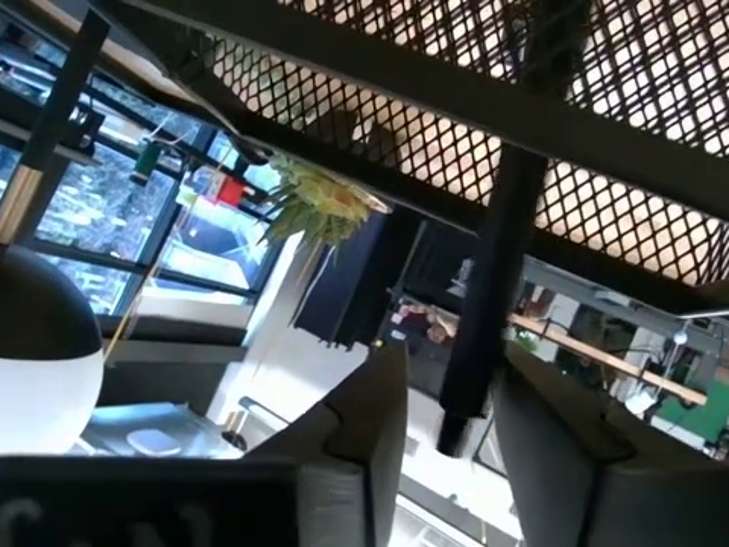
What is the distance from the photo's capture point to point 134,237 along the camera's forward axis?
12.994ft

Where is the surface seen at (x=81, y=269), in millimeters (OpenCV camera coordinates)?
(-2043, -26, 3736)

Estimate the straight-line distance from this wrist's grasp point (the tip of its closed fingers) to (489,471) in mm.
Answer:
4005

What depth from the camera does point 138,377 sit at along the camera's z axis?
4366 mm

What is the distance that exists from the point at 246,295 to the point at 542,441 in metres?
5.25

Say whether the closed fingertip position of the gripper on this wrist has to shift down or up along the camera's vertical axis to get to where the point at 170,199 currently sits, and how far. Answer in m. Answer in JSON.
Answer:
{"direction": "up", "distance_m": 0.604}

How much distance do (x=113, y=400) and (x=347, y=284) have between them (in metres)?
2.19

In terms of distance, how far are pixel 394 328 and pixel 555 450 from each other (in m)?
3.53

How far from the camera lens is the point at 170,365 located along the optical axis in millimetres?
4588

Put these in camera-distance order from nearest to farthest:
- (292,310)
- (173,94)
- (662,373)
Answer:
(173,94) < (662,373) < (292,310)

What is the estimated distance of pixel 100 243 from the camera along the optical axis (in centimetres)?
376.6

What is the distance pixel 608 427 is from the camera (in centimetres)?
6.4

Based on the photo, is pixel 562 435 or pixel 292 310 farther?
pixel 292 310

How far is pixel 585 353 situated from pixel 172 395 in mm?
3680

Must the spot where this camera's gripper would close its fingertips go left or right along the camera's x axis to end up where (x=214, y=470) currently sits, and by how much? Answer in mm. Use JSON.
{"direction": "left", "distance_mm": 30}

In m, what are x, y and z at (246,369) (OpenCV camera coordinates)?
(-1.154, 0.959, 4.987)

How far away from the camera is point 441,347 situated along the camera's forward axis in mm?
3445

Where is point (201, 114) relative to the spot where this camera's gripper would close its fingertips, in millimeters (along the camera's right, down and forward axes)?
(-240, -236, 583)

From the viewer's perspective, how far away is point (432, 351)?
3465mm

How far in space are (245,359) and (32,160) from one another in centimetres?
486.3

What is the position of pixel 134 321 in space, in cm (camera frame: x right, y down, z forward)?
(-191.1, 40.2, 427.2)

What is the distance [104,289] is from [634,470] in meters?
4.38

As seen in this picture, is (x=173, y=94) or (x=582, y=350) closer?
(x=173, y=94)

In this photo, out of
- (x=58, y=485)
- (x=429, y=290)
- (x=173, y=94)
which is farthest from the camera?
(x=429, y=290)

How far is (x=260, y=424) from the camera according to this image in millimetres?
4538

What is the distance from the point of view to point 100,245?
3.77 m
